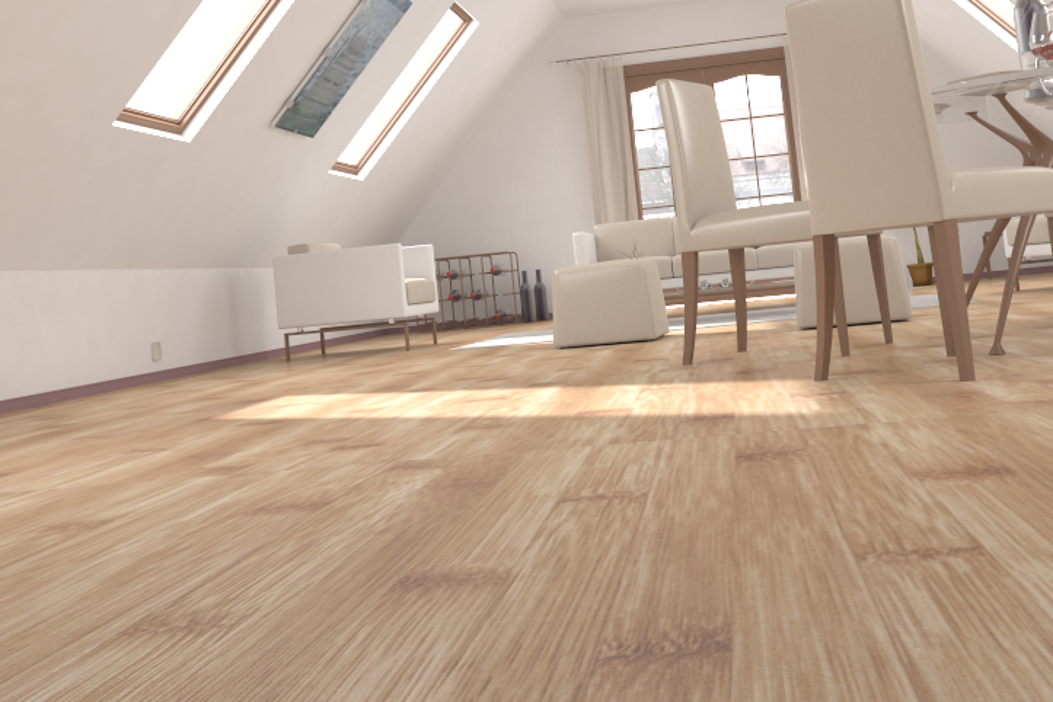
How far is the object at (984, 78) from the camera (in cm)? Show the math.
Edge pixels: (946, 83), (1023, 75)
Physical size ~ 22.5 cm
Apparent size = sqrt((1023 - 946)**2 + (83 - 75)**2) = 77 px
Focal length ~ 1290 px
Depth = focal length * physical size / apparent size = 1290 * 22.5 / 77 = 376.9 cm
